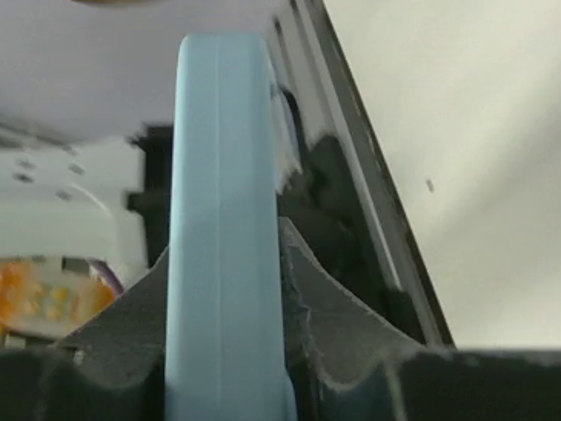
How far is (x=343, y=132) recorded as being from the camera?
0.49 metres

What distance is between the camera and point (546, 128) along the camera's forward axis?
33.5cm

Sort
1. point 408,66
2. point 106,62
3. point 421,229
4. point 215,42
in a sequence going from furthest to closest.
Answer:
point 106,62
point 408,66
point 421,229
point 215,42

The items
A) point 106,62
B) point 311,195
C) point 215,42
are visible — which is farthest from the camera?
point 106,62

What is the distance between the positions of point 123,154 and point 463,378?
0.37 m

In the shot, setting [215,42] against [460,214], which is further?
[460,214]

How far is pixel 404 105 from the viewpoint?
439 mm

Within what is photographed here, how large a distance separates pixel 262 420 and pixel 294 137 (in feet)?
1.62

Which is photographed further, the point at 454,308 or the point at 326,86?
the point at 326,86

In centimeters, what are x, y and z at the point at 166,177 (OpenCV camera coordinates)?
(-6.5, -1.9, 37.6)

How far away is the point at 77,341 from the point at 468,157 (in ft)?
1.07

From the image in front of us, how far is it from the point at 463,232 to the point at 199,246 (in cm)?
31.5

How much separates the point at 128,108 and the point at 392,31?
359 millimetres

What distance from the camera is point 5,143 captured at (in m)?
0.71

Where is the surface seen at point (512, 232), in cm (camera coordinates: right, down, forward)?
(11.4, 1.0, 33.7)

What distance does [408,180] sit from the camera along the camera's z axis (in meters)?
0.42

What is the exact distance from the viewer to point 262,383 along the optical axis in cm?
6.4

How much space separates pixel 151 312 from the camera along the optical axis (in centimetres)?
9.0

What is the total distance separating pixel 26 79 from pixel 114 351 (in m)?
0.67

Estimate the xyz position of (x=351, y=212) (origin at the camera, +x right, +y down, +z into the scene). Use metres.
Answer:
(0.046, 0.001, 0.446)

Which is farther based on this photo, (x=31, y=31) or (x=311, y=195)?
(x=31, y=31)

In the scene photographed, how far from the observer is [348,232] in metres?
0.44

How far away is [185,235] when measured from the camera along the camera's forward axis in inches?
2.78
